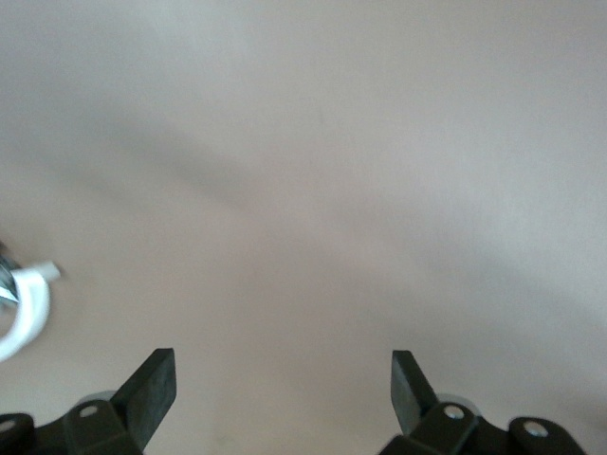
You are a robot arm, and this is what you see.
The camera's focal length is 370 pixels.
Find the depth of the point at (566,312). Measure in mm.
380mm

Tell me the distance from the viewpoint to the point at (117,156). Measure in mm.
344mm

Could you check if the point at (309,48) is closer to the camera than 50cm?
yes

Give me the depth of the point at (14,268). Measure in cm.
37.4cm

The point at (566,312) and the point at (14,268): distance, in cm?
57.3cm

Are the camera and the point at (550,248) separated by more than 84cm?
no

